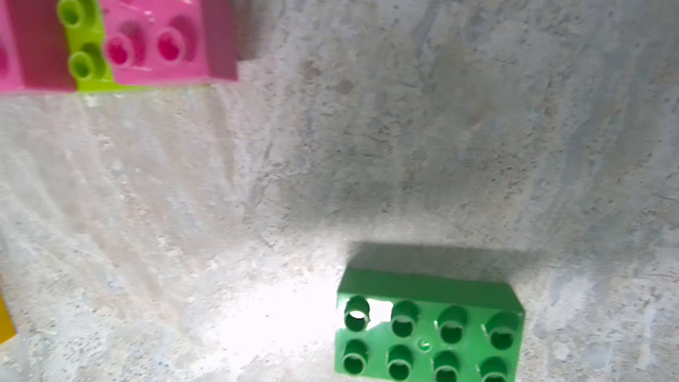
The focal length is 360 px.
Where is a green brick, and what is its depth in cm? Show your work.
Location: (435, 332)
Opposite edges: (339, 317), (520, 342)
Size in the image = √((520 − 339)² + (342 − 317)²) = 183 px
Actual size ≈ 6.0 cm
Distance = focal length × actual size / size in the image = 360 × 6.0 / 183 = 11.8 cm
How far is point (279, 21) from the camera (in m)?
0.128
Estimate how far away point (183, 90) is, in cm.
13.8
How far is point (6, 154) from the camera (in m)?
0.155
